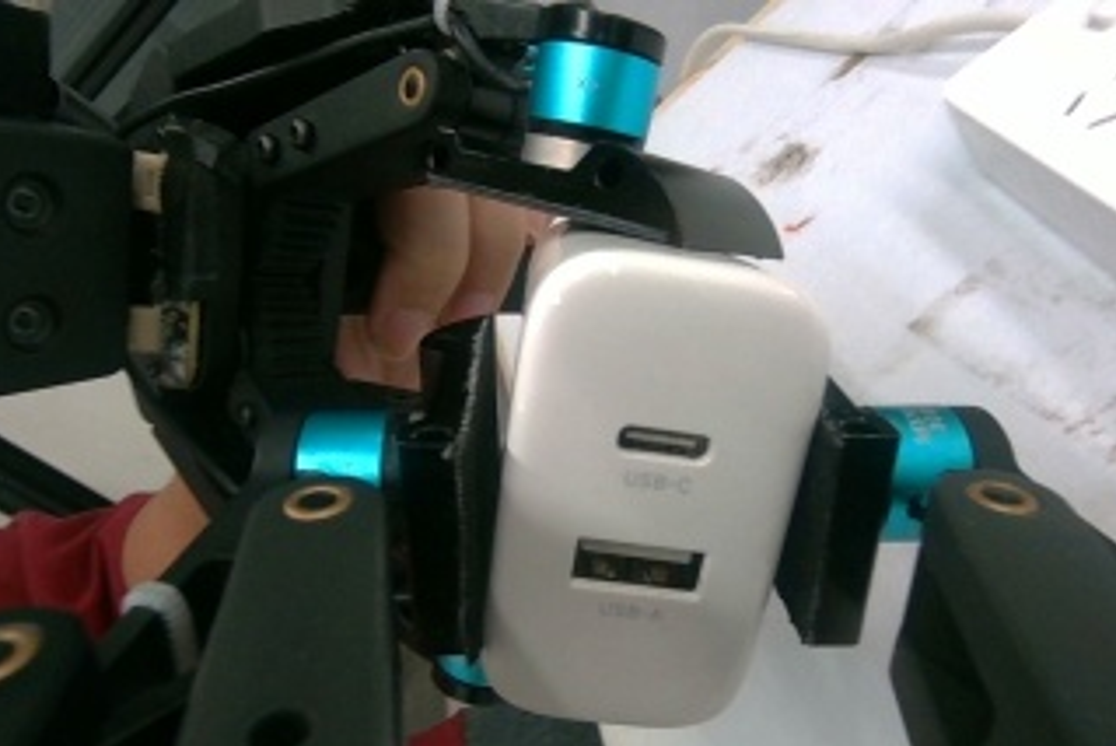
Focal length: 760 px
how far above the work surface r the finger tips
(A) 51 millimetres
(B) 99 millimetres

B

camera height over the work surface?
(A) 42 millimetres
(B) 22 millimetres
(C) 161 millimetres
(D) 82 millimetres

C

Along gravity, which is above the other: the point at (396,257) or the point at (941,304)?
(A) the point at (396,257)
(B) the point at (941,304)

A

